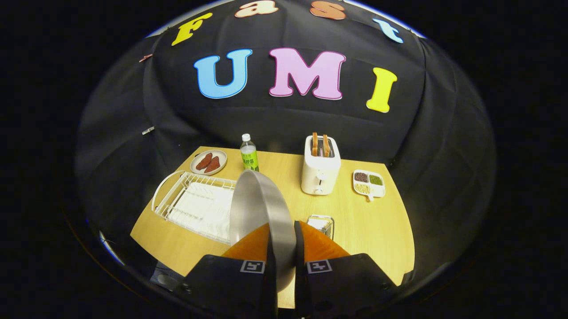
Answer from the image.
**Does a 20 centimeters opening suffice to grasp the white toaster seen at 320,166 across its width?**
yes

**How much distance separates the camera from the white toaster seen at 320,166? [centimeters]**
I'd estimate 42 centimeters.

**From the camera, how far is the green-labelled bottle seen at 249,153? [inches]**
Approximately 19 inches.

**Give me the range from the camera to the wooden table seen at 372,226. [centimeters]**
Looks like 39 centimeters.

